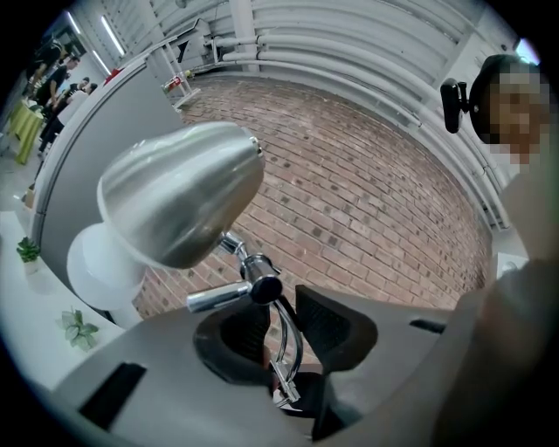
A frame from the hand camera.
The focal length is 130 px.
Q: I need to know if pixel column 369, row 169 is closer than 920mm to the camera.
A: Yes.
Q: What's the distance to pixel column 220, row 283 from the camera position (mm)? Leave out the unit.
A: 522
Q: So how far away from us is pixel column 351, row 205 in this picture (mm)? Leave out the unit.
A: 594
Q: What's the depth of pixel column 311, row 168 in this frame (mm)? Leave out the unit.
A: 647
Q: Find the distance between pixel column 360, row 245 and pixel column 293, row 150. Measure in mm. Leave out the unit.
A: 602
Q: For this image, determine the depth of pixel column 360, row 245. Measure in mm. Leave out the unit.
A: 548
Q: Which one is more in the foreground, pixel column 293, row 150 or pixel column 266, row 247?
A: pixel column 266, row 247
